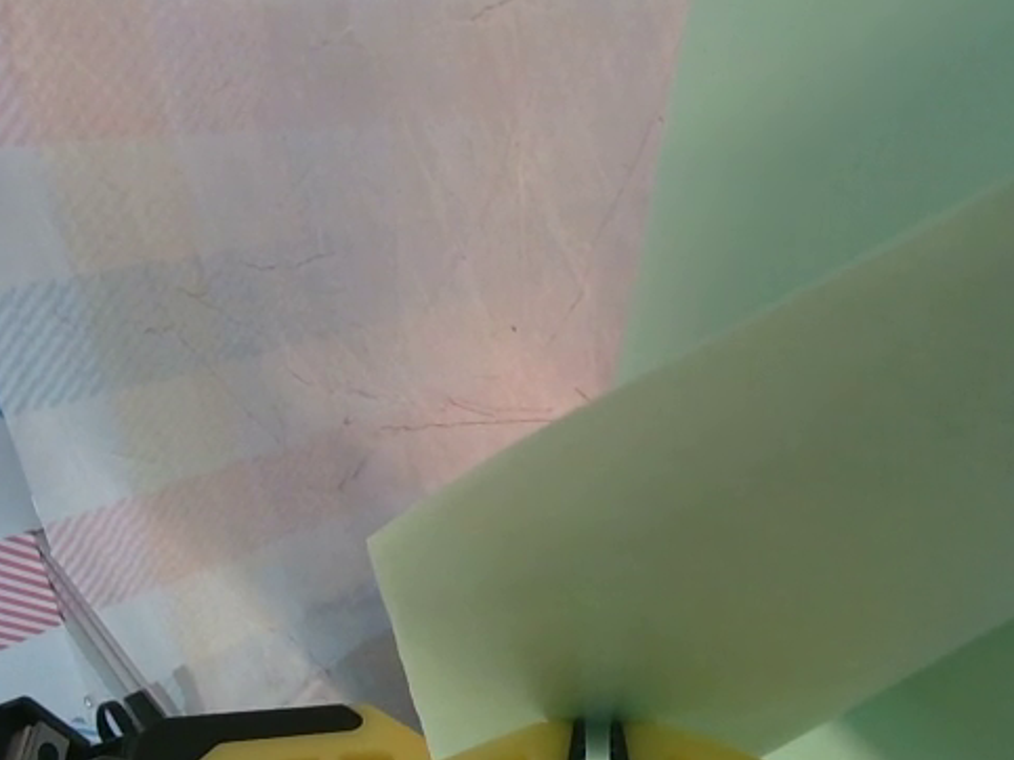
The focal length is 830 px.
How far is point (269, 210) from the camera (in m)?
0.16
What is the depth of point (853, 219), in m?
0.08
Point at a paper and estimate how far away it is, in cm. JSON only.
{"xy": [964, 423], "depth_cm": 6.8}
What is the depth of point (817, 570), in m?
0.08
